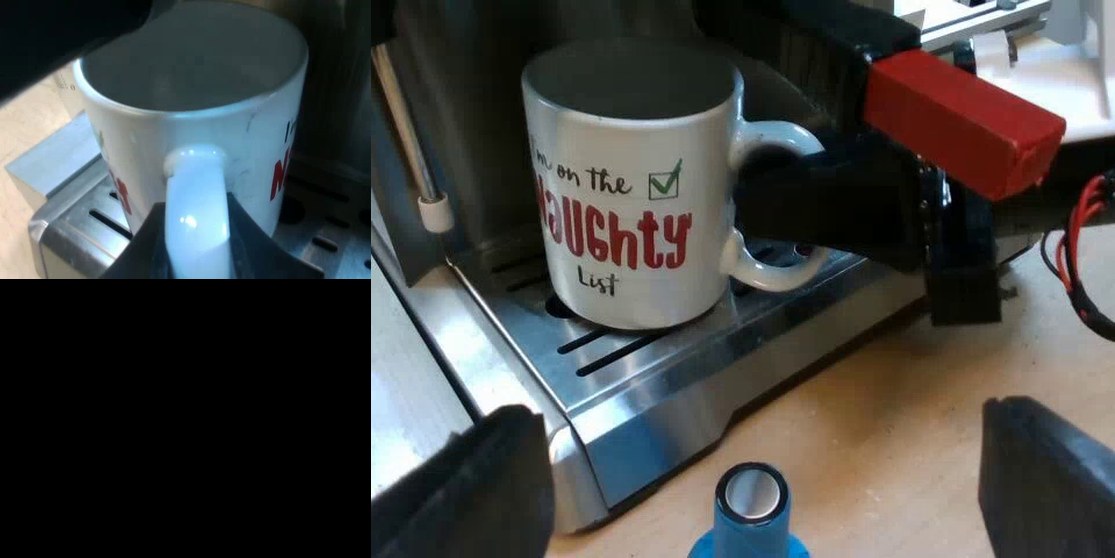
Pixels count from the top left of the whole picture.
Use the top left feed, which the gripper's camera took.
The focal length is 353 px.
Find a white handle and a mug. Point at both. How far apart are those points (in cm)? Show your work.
White handle: at (194, 197), depth ≈ 9.5 cm
Mug: at (191, 116), depth ≈ 10.1 cm
Gap in the image plane ≈ 2.2 cm
Depth gap = 10.1 - 9.5 = 0.6 cm
Distance = sqrt(gap in the image plane^2 + depth gap^2) = sqrt(2.2^2 + 0.6^2) = 2.3 cm
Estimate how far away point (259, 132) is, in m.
0.113
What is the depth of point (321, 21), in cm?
15.9
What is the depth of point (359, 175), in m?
0.192
